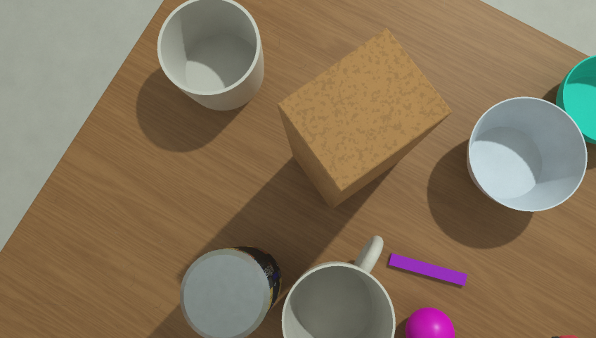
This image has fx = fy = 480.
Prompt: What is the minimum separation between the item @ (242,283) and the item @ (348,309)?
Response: 10 mm.

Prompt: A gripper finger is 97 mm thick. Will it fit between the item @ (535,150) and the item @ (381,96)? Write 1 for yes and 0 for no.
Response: 0

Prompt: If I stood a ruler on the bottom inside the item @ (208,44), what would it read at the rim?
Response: 66 mm.

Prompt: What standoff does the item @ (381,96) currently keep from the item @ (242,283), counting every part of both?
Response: 73 mm.

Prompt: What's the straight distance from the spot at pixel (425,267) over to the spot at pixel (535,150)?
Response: 157 mm.

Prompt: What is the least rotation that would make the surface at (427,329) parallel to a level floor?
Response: 23°.

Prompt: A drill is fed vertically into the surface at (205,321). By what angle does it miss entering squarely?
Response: 0°.

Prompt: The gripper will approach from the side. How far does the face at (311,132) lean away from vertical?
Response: 90°.

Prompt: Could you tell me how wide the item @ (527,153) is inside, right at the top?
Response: 98 mm.

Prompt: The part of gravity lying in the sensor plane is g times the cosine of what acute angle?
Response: 82°.

